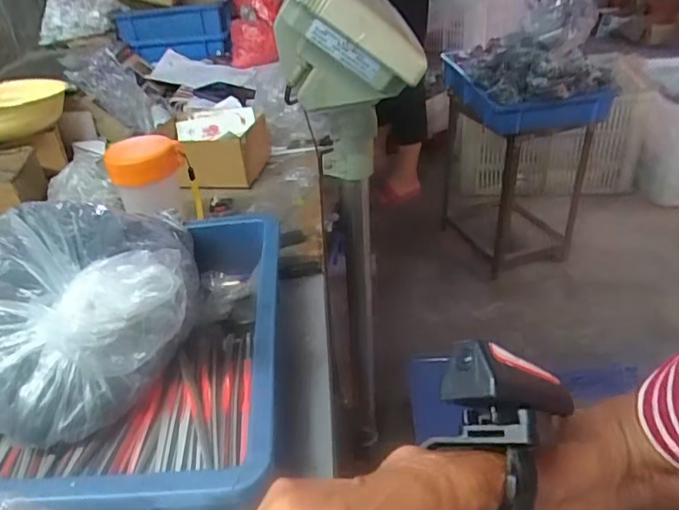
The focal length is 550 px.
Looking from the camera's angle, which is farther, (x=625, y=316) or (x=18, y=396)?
(x=625, y=316)

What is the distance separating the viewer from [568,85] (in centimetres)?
120.9

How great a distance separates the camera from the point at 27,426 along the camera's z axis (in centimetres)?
31.8

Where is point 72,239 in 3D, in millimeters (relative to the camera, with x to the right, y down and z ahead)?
(-186, -11, 372)

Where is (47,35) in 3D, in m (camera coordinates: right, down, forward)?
(-0.707, -0.532, 1.295)

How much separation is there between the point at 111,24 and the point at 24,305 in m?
1.230

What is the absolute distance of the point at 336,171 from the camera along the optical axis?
733mm

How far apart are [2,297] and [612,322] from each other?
1383 millimetres

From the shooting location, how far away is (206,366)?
37.5 cm

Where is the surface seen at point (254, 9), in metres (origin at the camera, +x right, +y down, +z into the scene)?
(-0.204, -0.583, 1.306)

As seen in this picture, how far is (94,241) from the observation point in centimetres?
36.7

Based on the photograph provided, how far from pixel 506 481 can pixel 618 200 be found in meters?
1.723

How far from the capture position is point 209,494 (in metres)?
0.291

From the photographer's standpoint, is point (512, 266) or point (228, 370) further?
point (512, 266)

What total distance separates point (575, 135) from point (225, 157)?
1.269 meters

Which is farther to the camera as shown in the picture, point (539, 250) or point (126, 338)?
point (539, 250)

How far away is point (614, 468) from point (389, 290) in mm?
1233

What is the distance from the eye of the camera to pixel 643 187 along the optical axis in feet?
5.854

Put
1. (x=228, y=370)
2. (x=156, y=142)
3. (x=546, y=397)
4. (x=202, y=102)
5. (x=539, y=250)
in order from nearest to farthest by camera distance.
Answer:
(x=546, y=397) < (x=228, y=370) < (x=156, y=142) < (x=202, y=102) < (x=539, y=250)

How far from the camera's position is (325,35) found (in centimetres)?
52.5

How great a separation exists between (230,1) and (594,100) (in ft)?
2.929

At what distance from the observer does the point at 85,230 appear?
375 millimetres

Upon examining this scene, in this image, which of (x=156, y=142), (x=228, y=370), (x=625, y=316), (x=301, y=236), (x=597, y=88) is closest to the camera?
(x=228, y=370)
